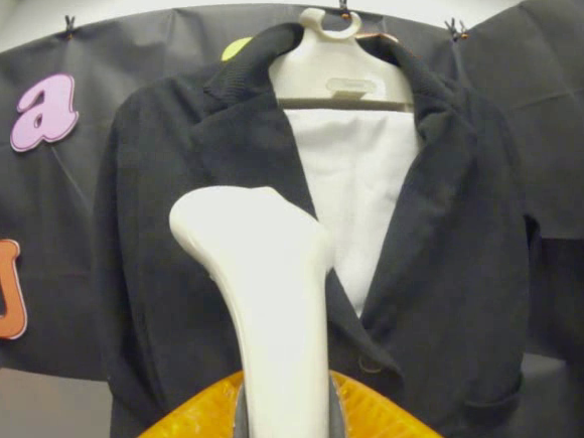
Give me the depth of the black jacket located at (446, 260). (in inches) Answer in JSON.
Answer: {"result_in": 9.4}
Give me the range from the camera to the cream plastic garment steamer located at (273, 332). (in inches) Answer in JSON.
Answer: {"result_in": 4.4}
Give me the depth of the spot at (138, 171). (in inches) Answer in JSON.
Answer: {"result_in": 9.1}
what depth is the spot at (174, 304) at
(in inches) Answer in JSON.
Answer: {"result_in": 8.2}
How far back from the lens is the spot at (322, 209) (inches)? Answer in JSON.
Answer: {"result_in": 9.4}
